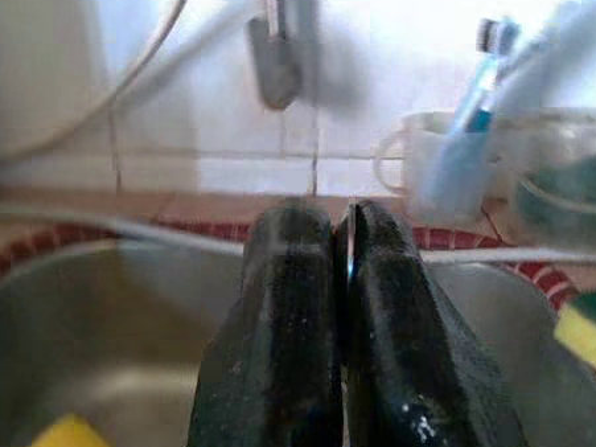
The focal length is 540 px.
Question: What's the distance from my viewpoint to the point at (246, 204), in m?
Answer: 0.479

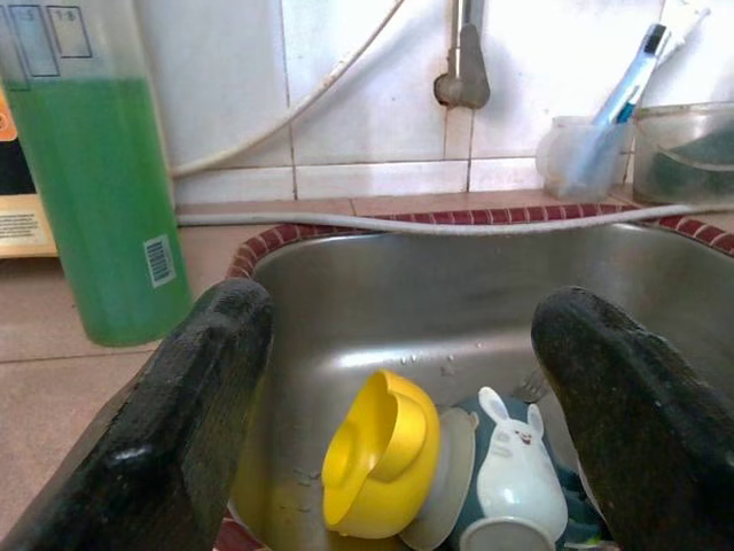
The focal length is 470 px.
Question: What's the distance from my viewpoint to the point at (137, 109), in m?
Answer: 0.216

